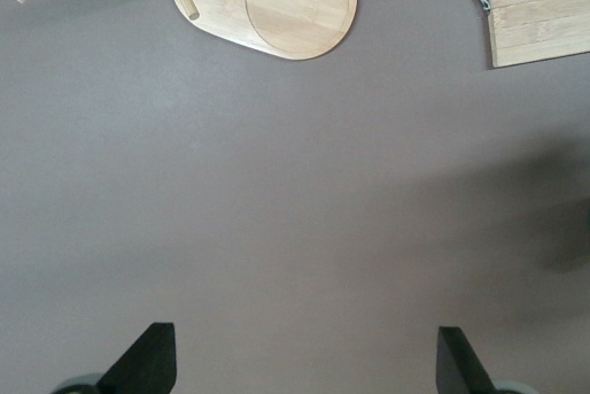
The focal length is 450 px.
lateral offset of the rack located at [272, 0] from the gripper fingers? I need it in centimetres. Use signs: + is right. -6.2
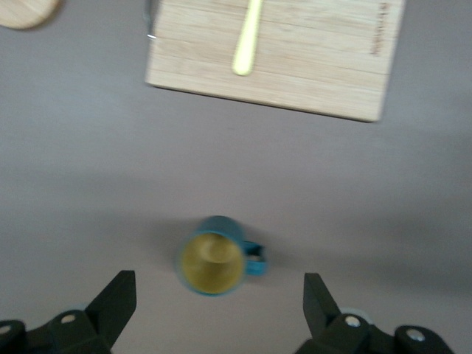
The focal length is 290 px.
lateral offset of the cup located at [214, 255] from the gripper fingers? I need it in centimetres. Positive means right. -2.5
